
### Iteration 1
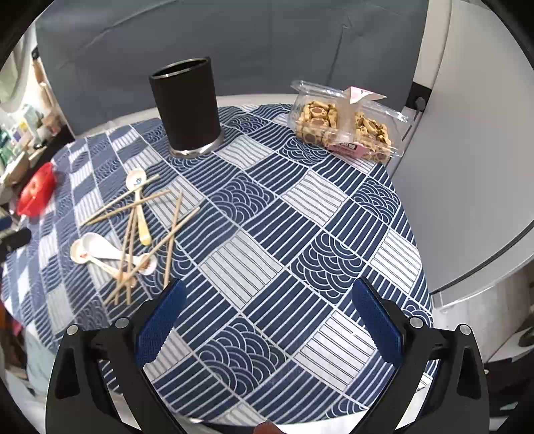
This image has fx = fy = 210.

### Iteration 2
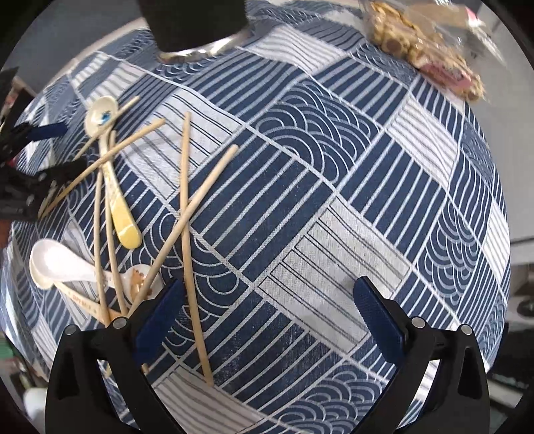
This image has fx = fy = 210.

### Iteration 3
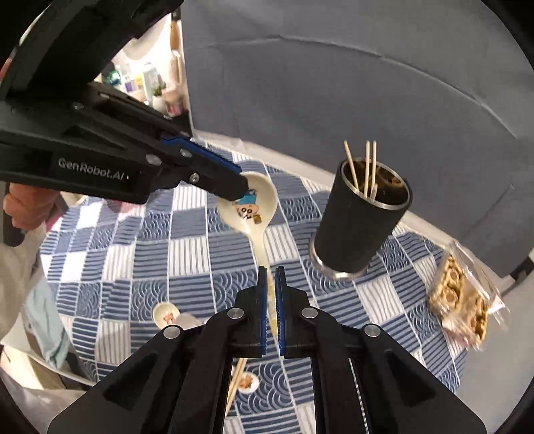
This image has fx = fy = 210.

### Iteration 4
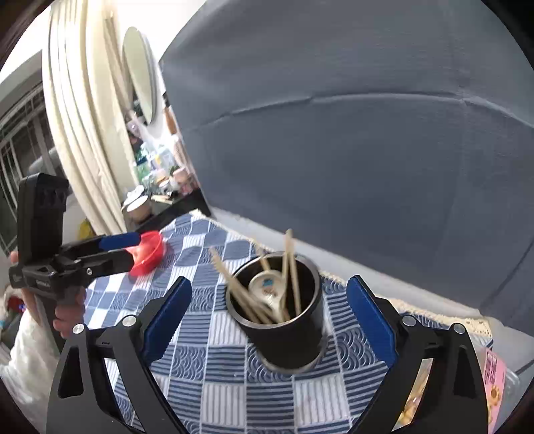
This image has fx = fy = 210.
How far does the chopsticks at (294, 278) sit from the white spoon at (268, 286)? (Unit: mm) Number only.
32
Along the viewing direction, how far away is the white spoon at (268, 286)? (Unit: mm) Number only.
236
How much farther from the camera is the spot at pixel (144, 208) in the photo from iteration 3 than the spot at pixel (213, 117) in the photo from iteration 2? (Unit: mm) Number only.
266
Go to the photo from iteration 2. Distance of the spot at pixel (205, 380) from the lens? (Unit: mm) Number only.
101
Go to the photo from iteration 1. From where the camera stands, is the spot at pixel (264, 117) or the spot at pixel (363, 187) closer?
spot at pixel (363, 187)
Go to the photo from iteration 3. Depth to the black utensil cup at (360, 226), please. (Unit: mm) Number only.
227
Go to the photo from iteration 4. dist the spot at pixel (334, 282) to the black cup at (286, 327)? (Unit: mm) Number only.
232
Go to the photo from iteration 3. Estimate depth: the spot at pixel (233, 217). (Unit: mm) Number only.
135
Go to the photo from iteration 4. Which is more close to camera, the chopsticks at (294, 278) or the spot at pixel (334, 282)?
chopsticks at (294, 278)
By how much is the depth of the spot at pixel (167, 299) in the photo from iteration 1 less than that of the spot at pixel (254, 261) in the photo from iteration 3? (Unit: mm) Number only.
242
